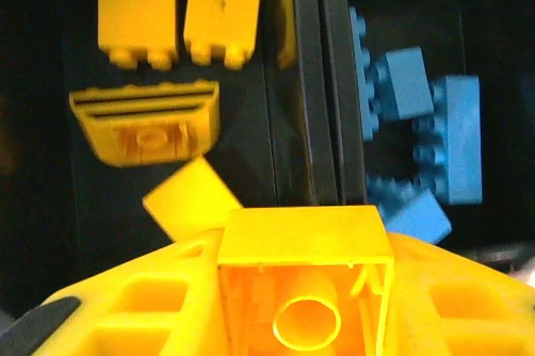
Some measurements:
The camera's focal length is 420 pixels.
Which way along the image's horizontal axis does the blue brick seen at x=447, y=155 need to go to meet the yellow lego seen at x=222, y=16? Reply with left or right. Left.
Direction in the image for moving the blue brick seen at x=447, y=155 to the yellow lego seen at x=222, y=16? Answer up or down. Up.
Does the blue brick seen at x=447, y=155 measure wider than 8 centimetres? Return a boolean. False
